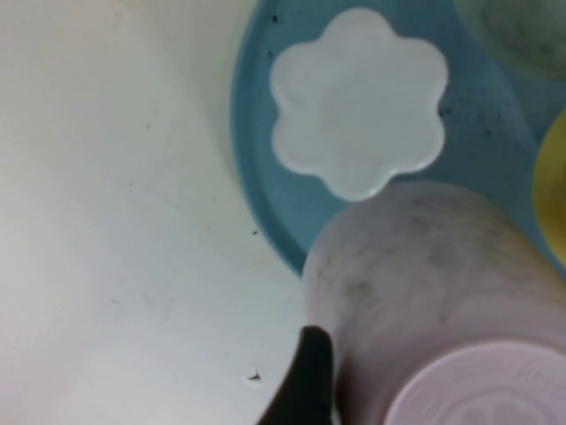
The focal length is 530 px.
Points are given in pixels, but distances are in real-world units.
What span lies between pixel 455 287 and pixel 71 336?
218 mm

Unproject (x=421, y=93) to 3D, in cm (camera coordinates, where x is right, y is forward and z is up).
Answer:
(2.5, 9.5, 2.4)

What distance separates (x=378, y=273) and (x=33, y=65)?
0.194 meters

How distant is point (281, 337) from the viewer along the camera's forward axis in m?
0.263

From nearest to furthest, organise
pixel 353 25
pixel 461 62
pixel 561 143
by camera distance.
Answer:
pixel 353 25 → pixel 561 143 → pixel 461 62

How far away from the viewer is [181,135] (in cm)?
24.3

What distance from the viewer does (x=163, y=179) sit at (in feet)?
0.815

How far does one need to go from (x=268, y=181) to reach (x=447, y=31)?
98 millimetres

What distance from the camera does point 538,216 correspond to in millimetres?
176

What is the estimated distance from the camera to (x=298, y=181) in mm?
243

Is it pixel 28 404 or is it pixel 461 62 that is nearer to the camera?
pixel 461 62

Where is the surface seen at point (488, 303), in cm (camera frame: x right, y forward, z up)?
(4.1, 10.5, -1.5)

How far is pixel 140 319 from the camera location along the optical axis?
26.6cm

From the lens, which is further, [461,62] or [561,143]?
[461,62]

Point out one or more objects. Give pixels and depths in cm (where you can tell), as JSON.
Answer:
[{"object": "cup", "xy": [424, 283]}, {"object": "white flower knob", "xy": [358, 101], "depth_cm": 9.7}]

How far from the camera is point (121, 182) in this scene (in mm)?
250

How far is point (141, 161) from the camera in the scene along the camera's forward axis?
0.247 meters
